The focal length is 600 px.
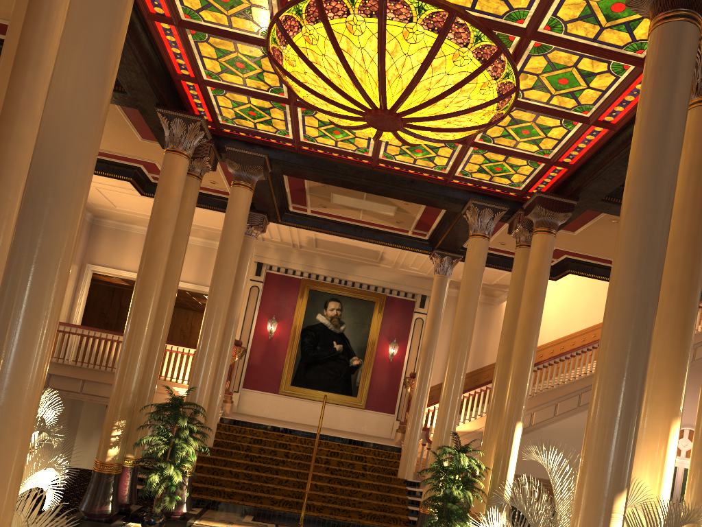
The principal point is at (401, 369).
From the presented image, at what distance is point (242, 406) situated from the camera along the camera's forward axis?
17088 mm

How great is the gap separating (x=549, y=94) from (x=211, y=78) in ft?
14.5

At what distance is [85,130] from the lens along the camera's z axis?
3.77 meters

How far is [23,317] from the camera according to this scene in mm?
3610

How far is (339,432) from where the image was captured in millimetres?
15582

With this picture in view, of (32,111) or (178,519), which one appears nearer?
(32,111)

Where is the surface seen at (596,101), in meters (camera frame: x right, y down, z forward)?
(2.26, -3.11, 6.92)

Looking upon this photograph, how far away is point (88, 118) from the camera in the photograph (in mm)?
3771

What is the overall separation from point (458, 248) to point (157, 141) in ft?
20.0

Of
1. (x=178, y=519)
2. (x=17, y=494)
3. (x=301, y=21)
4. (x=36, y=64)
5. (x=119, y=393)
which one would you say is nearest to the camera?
(x=17, y=494)

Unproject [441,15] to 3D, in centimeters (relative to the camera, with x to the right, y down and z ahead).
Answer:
(37, -340, 572)

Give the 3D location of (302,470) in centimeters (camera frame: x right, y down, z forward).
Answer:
(-194, 207, 1229)

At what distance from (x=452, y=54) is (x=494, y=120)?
1495mm

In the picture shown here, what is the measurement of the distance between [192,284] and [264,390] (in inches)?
146

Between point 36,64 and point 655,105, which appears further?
point 36,64

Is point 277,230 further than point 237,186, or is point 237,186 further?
point 277,230

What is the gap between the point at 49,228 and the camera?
3664mm

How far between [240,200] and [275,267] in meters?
8.18

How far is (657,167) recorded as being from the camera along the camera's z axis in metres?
4.17

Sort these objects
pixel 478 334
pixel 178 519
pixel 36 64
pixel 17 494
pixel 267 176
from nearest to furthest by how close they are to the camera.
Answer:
pixel 17 494 → pixel 36 64 → pixel 178 519 → pixel 267 176 → pixel 478 334

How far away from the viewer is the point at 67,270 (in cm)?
381

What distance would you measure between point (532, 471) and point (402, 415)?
11.4 ft

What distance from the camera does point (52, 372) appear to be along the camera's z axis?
517 inches
